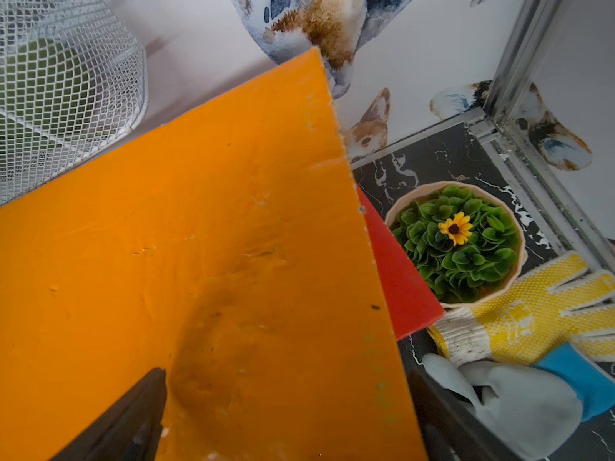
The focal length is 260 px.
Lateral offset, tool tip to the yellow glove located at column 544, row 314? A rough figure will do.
318 millimeters to the right.
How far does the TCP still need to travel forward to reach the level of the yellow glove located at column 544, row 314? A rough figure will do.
184 millimeters.
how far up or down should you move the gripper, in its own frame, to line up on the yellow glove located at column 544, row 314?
138 millimeters down.
